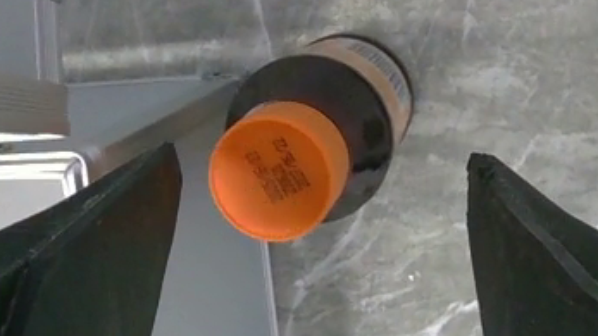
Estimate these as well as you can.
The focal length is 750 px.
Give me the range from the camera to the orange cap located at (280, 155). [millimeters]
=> 161
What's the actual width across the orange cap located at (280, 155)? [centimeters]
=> 3.1
